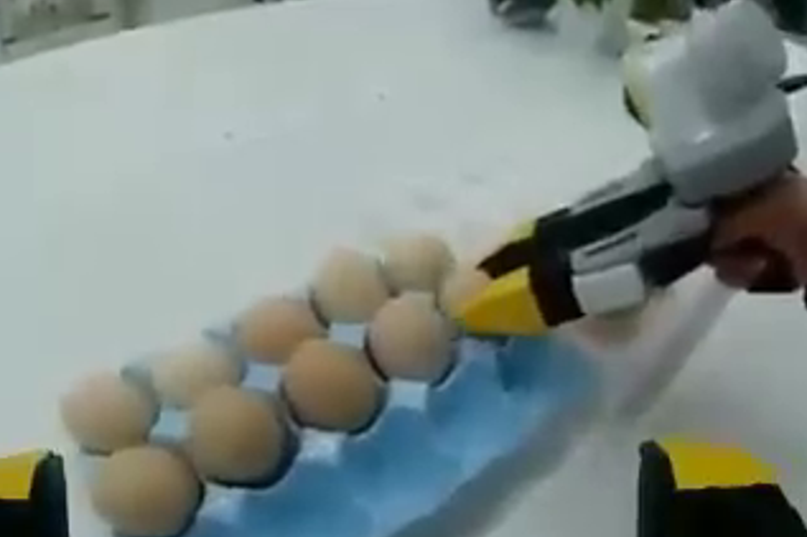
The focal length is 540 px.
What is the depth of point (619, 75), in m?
0.766
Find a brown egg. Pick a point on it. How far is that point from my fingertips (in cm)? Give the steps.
Where the fingertips would meet: pixel (332, 411), depth ~ 12.4 cm
Brown egg: pixel (332, 385), depth ~ 22.9 cm
Ahead = object depth - fingertip depth = 22.9 - 12.4 = 10.5 cm
Right of the fingertips ~ -0.2 cm
Down from the fingertips ~ 3.0 cm
Distance = sqrt(ahead**2 + right**2 + down**2) = sqrt(10.5**2 + (-0.2)**2 + 3.0**2) = 10.9 cm
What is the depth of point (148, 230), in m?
0.412
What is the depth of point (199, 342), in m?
0.253
